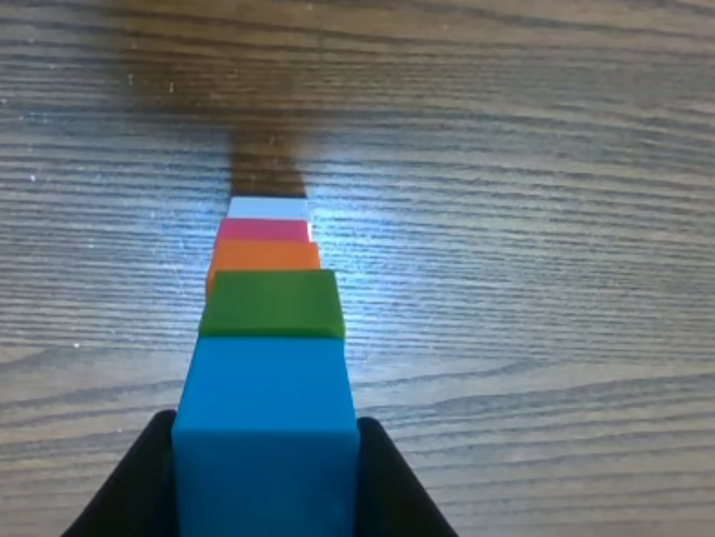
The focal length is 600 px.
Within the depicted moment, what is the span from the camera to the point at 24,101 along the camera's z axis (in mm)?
175

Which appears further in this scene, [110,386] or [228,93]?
[110,386]

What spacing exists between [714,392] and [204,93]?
221mm

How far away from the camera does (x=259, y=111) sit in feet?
0.615

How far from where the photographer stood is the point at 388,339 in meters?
0.225

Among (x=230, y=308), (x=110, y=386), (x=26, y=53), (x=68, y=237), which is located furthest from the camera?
(x=110, y=386)

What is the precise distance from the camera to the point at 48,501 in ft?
0.776

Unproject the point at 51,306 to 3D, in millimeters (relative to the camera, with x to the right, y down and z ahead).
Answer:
(-111, 14, 203)

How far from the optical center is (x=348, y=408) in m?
0.087

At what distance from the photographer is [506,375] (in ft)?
0.779

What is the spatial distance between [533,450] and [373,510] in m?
0.198

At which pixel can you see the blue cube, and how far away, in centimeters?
[264,410], 8.4 centimeters

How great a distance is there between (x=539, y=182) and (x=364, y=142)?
6.0 cm

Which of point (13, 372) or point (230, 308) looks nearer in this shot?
point (230, 308)

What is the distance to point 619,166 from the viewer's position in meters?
0.210

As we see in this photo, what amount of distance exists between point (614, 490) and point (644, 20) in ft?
0.600

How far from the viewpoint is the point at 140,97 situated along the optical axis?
180 millimetres

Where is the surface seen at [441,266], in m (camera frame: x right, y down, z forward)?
(0.028, -0.001, 0.216)
